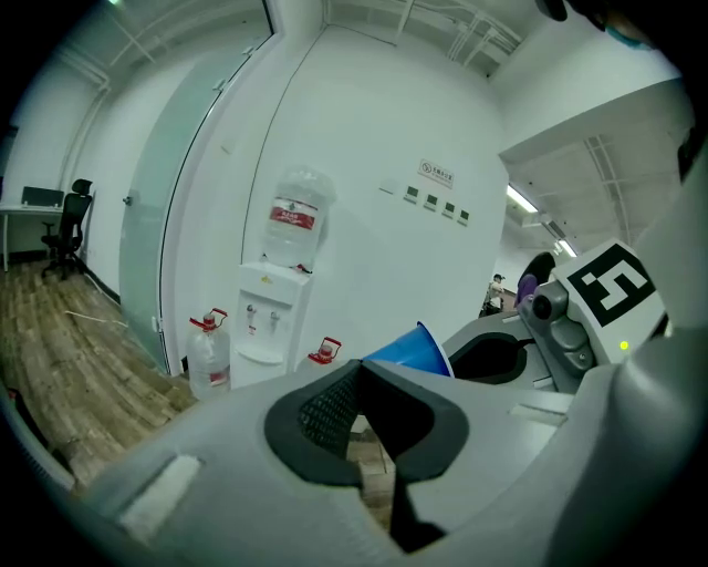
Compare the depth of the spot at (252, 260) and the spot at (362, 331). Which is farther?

The spot at (362, 331) is more distant.

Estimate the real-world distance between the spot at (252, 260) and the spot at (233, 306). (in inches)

That's roughly 12.4 inches.

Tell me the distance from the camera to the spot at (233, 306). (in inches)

24.6 inches, roughly.

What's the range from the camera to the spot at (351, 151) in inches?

It's roughly 31.8 inches from the lens.

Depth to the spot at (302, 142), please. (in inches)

Estimated at 30.1 inches.

